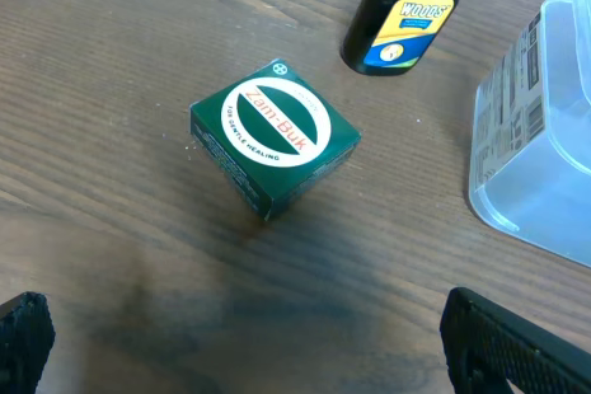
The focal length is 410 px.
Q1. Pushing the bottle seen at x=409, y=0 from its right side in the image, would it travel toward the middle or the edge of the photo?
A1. The middle.

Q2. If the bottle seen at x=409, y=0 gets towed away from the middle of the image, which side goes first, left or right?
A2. Right.

